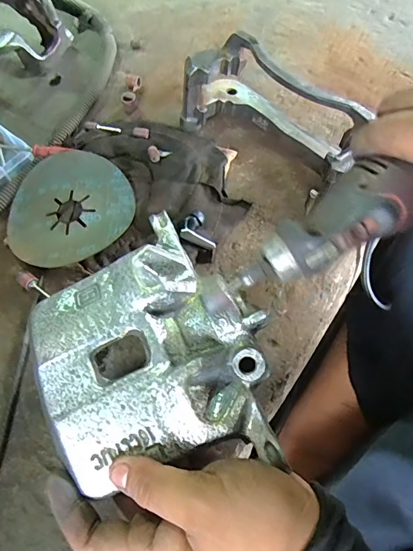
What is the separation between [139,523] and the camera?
0.653 ft

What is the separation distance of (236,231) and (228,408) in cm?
16.8

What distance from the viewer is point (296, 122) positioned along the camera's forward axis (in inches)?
15.65

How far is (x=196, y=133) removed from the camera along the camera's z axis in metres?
0.393

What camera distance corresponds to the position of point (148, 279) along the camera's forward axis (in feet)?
0.792

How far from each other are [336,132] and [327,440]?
30.3cm

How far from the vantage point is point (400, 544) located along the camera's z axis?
10.27 inches

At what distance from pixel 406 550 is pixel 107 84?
1.552ft

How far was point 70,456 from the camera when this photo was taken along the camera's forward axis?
21.6 cm

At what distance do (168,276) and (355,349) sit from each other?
9.50 inches

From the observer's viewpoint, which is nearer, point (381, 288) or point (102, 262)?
point (102, 262)

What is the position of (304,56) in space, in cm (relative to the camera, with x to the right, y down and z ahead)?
(10.5, -23.5, 43.7)

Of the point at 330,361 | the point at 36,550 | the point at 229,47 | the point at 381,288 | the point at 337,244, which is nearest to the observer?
the point at 337,244

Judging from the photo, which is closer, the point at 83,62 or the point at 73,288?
the point at 73,288

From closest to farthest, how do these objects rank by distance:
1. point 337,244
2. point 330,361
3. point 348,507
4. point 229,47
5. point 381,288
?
point 337,244, point 348,507, point 229,47, point 381,288, point 330,361

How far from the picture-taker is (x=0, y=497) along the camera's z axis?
10.31 inches

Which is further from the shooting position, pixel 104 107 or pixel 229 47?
pixel 104 107

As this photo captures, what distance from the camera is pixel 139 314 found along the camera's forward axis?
231mm

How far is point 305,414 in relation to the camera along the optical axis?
42.9 centimetres

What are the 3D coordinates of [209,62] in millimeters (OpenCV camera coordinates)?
(3, -184, 351)

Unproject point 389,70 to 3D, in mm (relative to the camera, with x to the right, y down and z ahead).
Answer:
(188, -210, 418)

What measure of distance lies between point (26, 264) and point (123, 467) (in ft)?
0.627

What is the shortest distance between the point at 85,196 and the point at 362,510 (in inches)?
12.76
